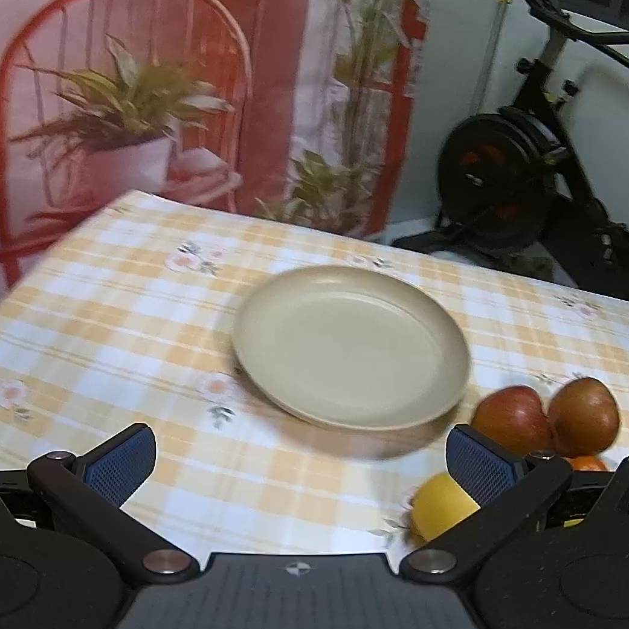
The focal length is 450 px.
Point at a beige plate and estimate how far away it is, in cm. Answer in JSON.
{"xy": [347, 347], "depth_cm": 38.4}
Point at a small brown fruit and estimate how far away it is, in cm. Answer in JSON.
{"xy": [582, 412], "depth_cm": 28.6}
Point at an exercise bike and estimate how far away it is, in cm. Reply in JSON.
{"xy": [501, 162], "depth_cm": 127.4}
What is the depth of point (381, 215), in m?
1.159
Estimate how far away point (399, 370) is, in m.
0.367
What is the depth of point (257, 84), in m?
0.681
